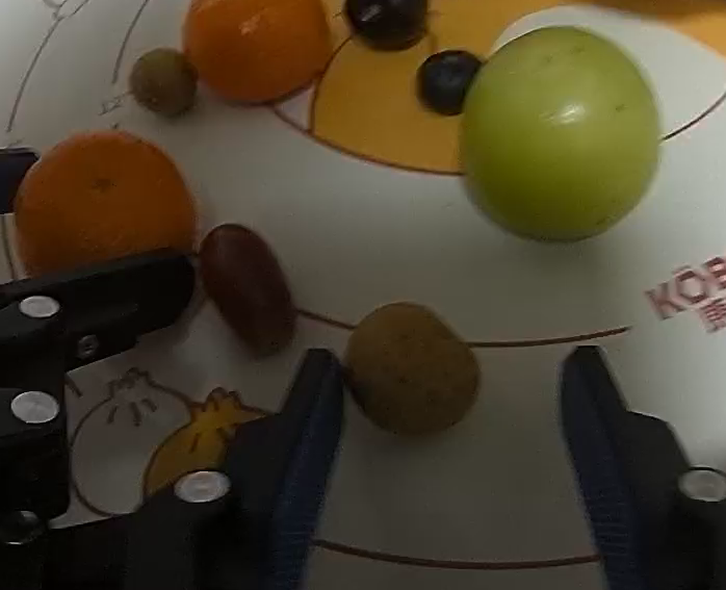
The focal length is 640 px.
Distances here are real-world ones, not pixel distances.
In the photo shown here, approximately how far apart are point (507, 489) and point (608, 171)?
0.07 meters

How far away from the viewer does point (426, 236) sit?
0.16 metres

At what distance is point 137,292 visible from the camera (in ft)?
0.44

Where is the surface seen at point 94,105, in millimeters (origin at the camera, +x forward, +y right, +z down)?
(216, -101, -66)

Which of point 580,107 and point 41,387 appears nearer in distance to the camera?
point 41,387

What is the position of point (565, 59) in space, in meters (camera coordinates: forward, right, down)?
(0.124, 0.042, -0.049)

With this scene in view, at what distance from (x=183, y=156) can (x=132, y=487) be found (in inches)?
4.00

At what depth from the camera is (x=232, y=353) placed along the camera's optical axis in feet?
0.51

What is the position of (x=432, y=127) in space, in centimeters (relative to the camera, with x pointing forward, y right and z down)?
(17.8, 2.0, -4.8)

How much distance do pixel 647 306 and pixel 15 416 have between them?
0.425ft

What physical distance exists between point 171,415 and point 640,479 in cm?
10.9

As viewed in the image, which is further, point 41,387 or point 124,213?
point 124,213

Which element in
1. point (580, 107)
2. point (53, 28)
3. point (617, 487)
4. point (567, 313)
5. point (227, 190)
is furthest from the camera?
point (53, 28)

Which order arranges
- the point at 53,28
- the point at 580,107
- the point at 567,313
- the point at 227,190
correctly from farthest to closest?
the point at 53,28
the point at 227,190
the point at 567,313
the point at 580,107

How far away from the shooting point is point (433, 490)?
130 mm

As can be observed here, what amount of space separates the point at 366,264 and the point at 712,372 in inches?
3.42

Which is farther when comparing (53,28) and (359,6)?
(53,28)

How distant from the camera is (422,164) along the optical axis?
0.17 meters

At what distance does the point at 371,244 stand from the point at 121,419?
78 mm

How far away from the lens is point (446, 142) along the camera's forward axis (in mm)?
174

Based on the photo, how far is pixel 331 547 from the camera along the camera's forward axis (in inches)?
5.04

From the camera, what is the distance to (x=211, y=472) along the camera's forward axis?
8.5 cm

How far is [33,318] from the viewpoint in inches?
4.04
